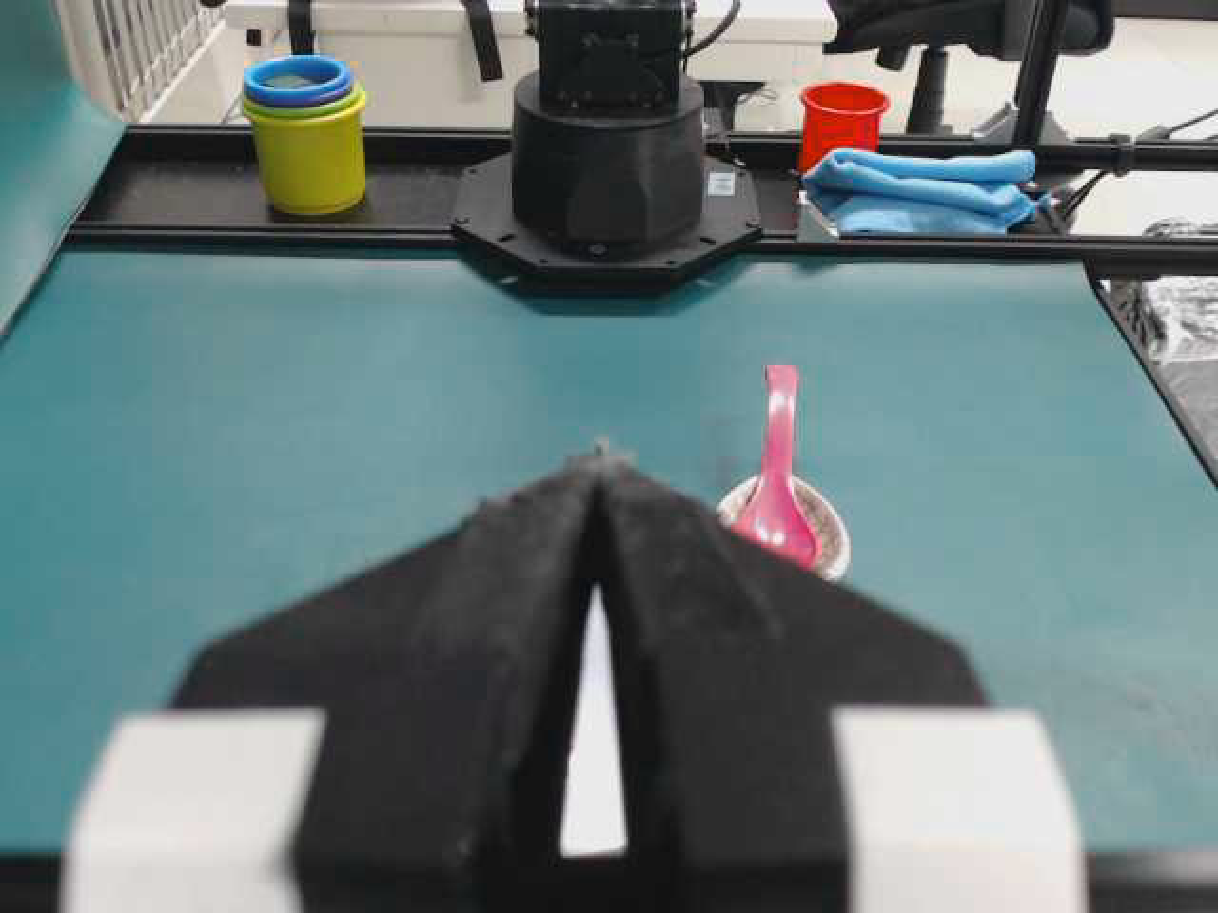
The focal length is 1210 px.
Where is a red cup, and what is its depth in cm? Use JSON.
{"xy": [842, 118], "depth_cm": 89.1}
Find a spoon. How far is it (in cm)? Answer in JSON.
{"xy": [779, 482], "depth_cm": 55.6}
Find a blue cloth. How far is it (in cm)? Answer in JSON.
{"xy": [923, 191], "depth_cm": 86.1}
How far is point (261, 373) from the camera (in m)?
0.703
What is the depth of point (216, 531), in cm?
58.9
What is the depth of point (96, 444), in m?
0.642
